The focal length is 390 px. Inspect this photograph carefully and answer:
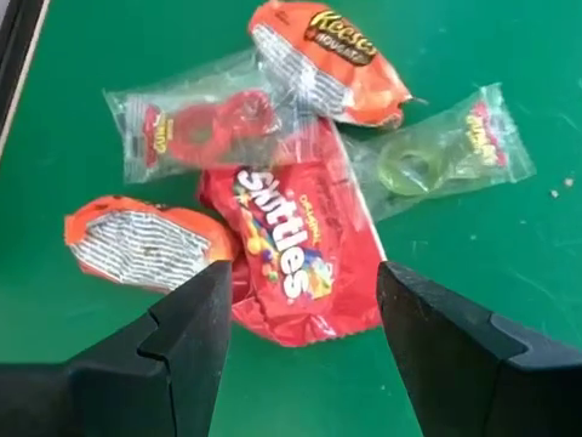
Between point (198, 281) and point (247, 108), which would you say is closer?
point (198, 281)

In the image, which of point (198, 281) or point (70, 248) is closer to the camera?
point (198, 281)

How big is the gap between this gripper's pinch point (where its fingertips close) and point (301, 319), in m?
0.041

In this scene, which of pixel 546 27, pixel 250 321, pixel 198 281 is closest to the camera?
pixel 198 281

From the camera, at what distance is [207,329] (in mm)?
80

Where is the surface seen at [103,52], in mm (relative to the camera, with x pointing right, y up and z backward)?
(-92, 81, -190)

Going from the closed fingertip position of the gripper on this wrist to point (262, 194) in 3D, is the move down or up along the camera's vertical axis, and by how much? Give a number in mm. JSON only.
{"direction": "up", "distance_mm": 27}

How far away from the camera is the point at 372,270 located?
150mm

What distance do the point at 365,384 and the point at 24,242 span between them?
0.157m

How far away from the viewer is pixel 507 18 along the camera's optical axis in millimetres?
172

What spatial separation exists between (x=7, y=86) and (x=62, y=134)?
44 millimetres

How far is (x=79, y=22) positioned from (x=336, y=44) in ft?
0.441

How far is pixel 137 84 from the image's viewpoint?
18.3cm

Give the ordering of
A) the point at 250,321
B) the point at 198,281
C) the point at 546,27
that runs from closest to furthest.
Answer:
the point at 198,281 < the point at 250,321 < the point at 546,27

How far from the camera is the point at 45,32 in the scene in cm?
19.6

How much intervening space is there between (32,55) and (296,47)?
0.138 meters

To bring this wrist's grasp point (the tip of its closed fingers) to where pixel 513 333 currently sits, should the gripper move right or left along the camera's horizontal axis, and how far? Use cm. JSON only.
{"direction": "right", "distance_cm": 3.1}

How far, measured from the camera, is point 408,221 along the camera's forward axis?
158mm

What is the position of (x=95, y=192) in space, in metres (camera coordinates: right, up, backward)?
(-0.088, 0.012, -0.173)

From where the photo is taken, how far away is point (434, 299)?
8.0 cm

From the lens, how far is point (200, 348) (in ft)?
0.245

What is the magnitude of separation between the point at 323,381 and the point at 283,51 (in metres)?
0.132

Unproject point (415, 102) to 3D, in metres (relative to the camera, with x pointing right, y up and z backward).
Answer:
(0.052, 0.049, -0.168)

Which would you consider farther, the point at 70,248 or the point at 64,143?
the point at 64,143

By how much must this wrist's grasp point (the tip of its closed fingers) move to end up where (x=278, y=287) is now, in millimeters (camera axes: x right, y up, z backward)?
(-12, -7, -34)

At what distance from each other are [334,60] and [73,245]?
0.128 m

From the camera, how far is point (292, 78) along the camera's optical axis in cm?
16.0
